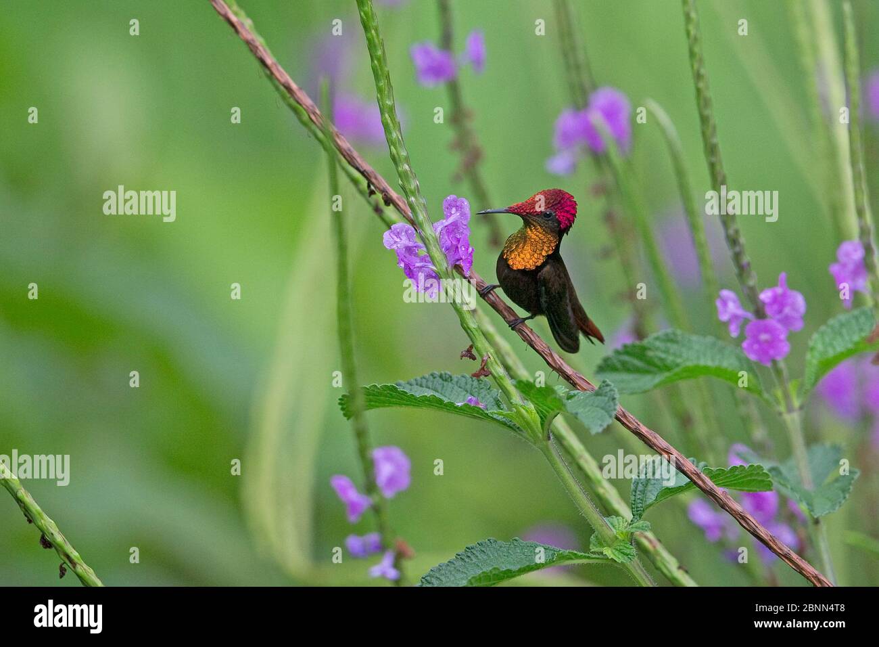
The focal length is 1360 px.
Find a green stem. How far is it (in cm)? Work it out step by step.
Position in the image: (350, 346)
Edges: (325, 82), (395, 582)
Span in the image = √((395 - 325)² + (582 - 82)²) = 505 px
True span ≈ 18.1 cm
Depth = focal length · true span / span in the image = 1360 · 18.1 / 505 = 48.7 cm
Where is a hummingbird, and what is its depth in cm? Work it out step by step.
Position in the image: (544, 268)
Edges: (528, 199), (568, 352)
Span in the image = √((568 - 528)² + (352 - 199)²) = 158 px
True span ≈ 5.8 cm
Depth = focal length · true span / span in the image = 1360 · 5.8 / 158 = 49.9 cm
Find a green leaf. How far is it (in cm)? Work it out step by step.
Position in the image: (500, 562)
Edges: (421, 578), (607, 559)
Span in the image = √((607 - 421)² + (578 - 559)²) = 187 px
True span ≈ 6.5 cm
Depth = focal length · true span / span in the image = 1360 · 6.5 / 187 = 47.3 cm
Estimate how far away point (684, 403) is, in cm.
63.0
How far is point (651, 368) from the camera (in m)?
0.54
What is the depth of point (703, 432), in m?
0.64
